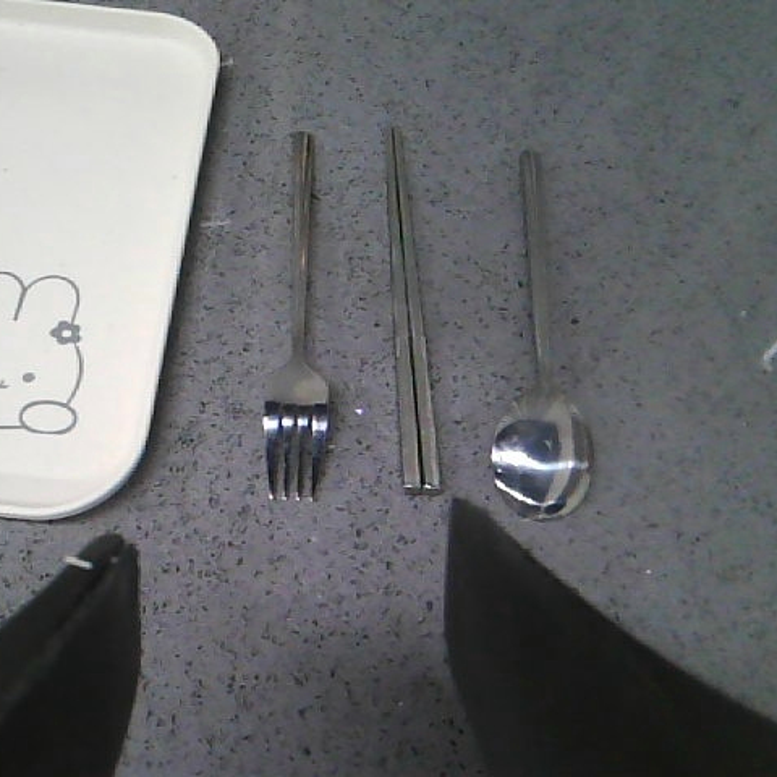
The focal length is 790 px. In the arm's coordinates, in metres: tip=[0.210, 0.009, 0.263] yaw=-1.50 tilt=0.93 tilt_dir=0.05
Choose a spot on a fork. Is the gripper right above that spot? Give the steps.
Fork: pixel (295, 420)
Going straight down, the gripper lands at: (290, 746)
Offset right in the picture ≈ 0.005 m
Offset up in the picture ≈ 0.110 m
Picture right, in the arm's axes = (cos(yaw), sin(yaw)) = (cos(-1.50), sin(-1.50)) = (0.071, -0.997)
Picture up, in the arm's axes = (-sin(yaw), cos(yaw)) = (0.997, 0.071)
Move = offset right · picture right + offset up · picture up = 0.005 · (0.071, -0.997) + 0.110 · (0.997, 0.071) = (0.110, 0.003) m
Goal = tip + move = (0.210, 0.009) + (0.110, 0.003) = (0.320, 0.012) m
Distance to move = √(0.110² + 0.003²) = 0.110 m
Lined up (within 0.02 m)? 0.110 ≥ 0.02, so no
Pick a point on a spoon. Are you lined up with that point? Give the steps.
Spoon: pixel (543, 444)
Going straight down, the gripper lands at: (290, 746)
Offset right in the picture ≈ 0.097 m
Offset up in the picture ≈ 0.102 m
Picture right, in the arm's axes = (cos(yaw), sin(yaw)) = (cos(-1.50), sin(-1.50)) = (0.071, -0.997)
Picture up, in the arm's axes = (-sin(yaw), cos(yaw)) = (0.997, 0.071)
Move = offset right · picture right + offset up · picture up = 0.097 · (0.071, -0.997) + 0.102 · (0.997, 0.071) = (0.109, -0.089) m
Goal = tip + move = (0.210, 0.009) + (0.109, -0.089) = (0.319, -0.080) m
Distance to move = √(0.109² + (-0.089)²) = 0.141 m
Lined up (within 0.02 m)? 0.141 ≥ 0.02, so no
